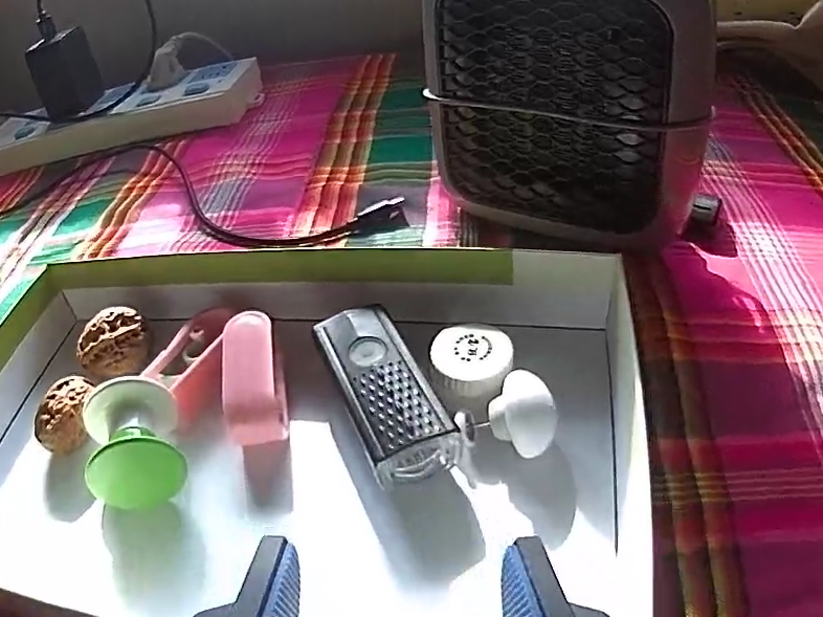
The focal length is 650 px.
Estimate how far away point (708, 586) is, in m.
0.162
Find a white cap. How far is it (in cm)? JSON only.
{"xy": [470, 356], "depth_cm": 20.5}
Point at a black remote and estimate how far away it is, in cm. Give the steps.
Pixel: (393, 400)
Opposite edges: (348, 411), (424, 377)
Span in pixels = sqrt((424 - 348)**2 + (411 - 377)**2) = 83 px
Actual span ~ 2.5 cm
Distance from the camera = focal length * actual span / span in pixels = 650 * 2.5 / 83 = 19.6 cm
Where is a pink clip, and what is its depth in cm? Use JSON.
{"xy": [254, 373], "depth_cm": 20.8}
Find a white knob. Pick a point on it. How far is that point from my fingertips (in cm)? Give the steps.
Where the fingertips would meet: pixel (398, 570), depth ~ 12.9 cm
White knob: pixel (520, 406), depth ~ 18.5 cm
Ahead = object depth - fingertip depth = 18.5 - 12.9 = 5.6 cm
Right of the fingertips ~ 3.6 cm
Down from the fingertips ~ -3.2 cm
Distance = sqrt(ahead**2 + right**2 + down**2) = sqrt(5.6**2 + 3.6**2 + (-3.2)**2) = 7.4 cm
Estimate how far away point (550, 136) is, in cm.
23.0
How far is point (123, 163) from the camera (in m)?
0.401
